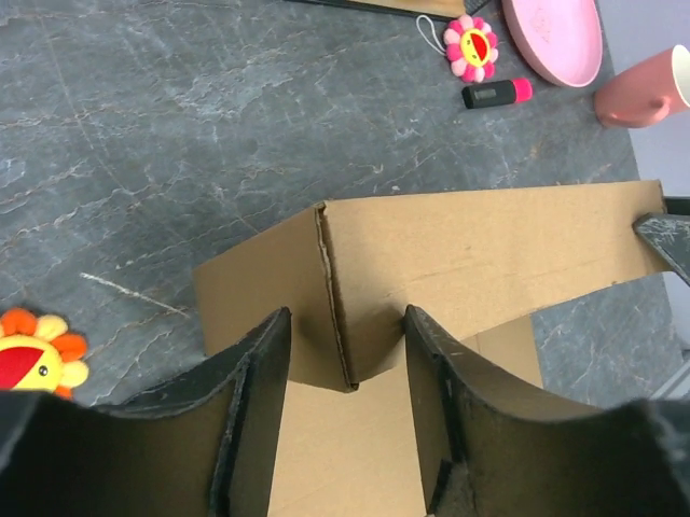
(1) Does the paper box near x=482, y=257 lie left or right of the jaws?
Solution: right
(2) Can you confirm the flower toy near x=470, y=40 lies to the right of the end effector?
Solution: yep
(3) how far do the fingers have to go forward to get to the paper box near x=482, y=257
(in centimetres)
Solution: around 2.9 centimetres
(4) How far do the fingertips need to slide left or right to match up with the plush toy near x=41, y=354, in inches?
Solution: 6.3 inches left
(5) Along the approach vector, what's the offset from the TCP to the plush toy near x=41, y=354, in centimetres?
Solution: around 2.1 centimetres
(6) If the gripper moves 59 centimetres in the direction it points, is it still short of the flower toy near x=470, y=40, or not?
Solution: nope
